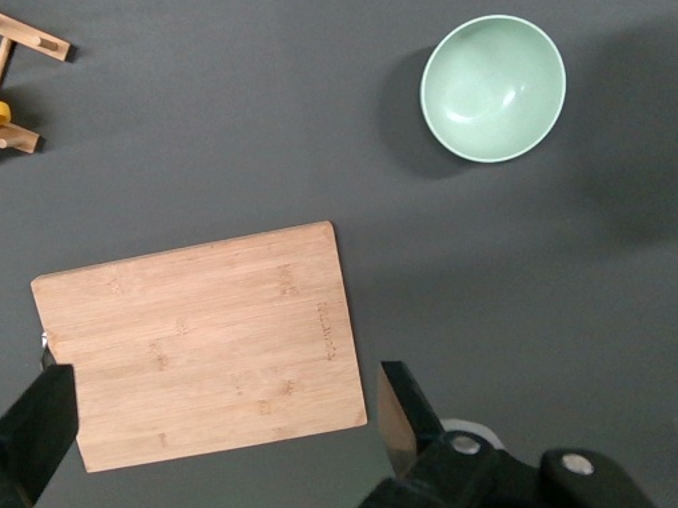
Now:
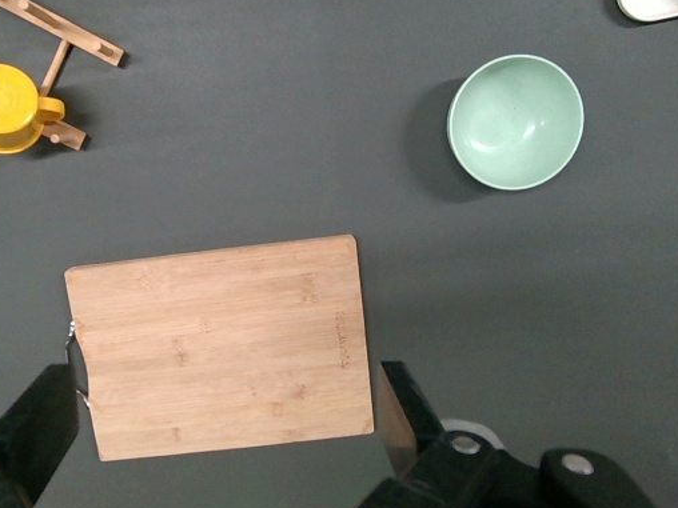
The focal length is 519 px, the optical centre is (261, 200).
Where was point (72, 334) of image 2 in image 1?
[45, 345]
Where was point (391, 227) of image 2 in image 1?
[370, 210]
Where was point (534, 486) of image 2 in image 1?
on the gripper
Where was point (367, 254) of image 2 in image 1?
[347, 239]
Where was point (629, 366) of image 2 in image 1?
[628, 336]
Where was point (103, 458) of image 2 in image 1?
[89, 469]
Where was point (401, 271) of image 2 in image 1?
[383, 255]
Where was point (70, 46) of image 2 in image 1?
[12, 42]
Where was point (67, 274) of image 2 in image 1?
[33, 284]
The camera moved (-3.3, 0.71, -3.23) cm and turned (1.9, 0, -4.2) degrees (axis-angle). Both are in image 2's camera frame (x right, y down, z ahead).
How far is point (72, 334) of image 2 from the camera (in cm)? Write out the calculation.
Match in image 1: (45, 345)
Lens distortion: small
Corrected for the turn = (45, 345) rotated by (-1.9, 0, 4.2) degrees = (32, 347)
Disparity in x = 32 − 72 = -40 px
Pixels from centre = 32 − 261 = -229 px
Depth = (focal length × move right − pixels from centre × move ahead) / disparity = (519 × (-3.3) − (-229) × (-3.23)) / (-40) = (-1712.7 − 739.67) / (-40) = -2452.37 / (-40) = 61.3 cm
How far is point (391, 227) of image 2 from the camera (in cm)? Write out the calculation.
Match in image 1: (370, 210)
Lens distortion: small
Corrected for the turn = (370, 210) rotated by (-1.9, 0, 4.2) degrees = (368, 235)
Disparity in x = 368 − 391 = -23 px
Pixels from centre = 368 − 261 = 107 px
Depth = (focal length × move right − pixels from centre × move ahead) / disparity = (519 × (-3.3) − 107 × (-3.23)) / (-23) = (-1712.7 − (-345.61)) / (-23) = -1367.09 / (-23) = 59.4 cm
